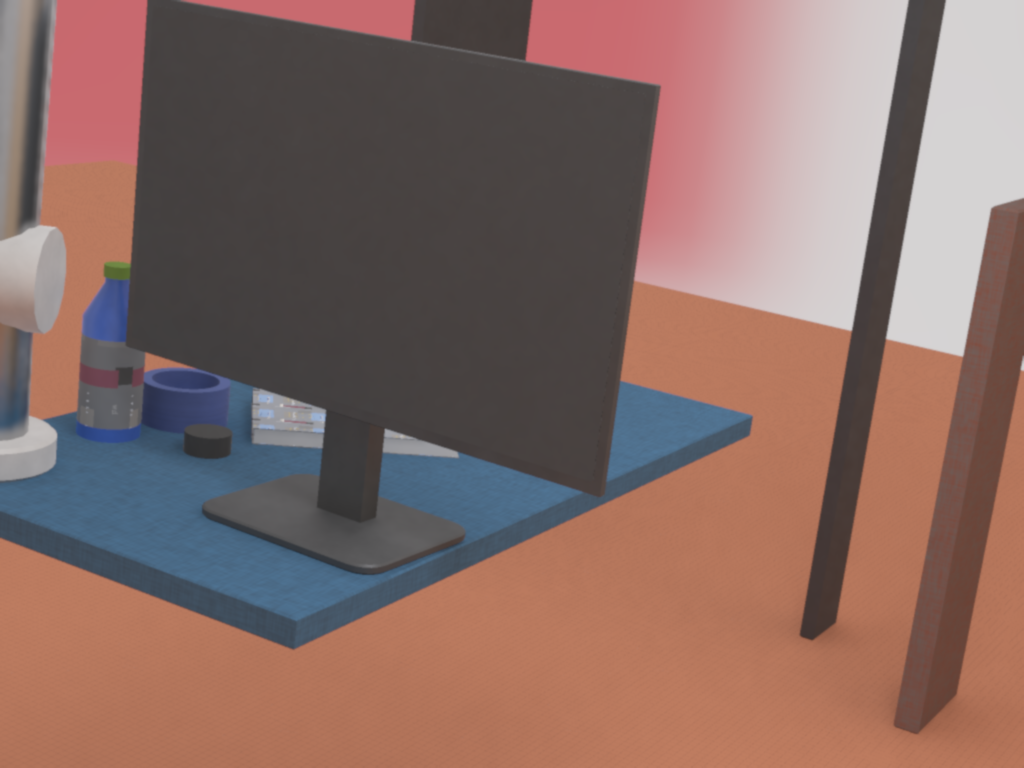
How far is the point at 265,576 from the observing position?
160.1 centimetres

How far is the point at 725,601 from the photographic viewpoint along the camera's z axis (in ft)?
12.276

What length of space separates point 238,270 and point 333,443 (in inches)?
7.71

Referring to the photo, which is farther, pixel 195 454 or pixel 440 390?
pixel 195 454

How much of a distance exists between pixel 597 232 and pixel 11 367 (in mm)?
619

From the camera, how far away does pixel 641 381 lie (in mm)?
5436

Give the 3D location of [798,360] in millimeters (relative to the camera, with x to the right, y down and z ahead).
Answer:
(954, -78, 5951)

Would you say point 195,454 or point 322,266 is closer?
point 322,266

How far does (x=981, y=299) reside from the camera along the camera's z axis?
3.022 metres

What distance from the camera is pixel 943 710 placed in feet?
10.937

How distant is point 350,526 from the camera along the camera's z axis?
1.722m

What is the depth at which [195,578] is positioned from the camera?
1.577m

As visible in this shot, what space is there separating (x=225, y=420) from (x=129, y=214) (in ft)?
17.052

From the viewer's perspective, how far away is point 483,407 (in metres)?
1.619

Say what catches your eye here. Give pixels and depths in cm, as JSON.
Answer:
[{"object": "bottle", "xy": [109, 365], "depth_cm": 188.9}, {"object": "monitor", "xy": [387, 256], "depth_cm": 165.4}]

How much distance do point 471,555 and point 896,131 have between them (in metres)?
1.851

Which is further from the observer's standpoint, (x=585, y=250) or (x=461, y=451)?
(x=461, y=451)

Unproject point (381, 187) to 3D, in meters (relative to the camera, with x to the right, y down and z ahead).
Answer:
(-0.120, -0.181, 1.645)
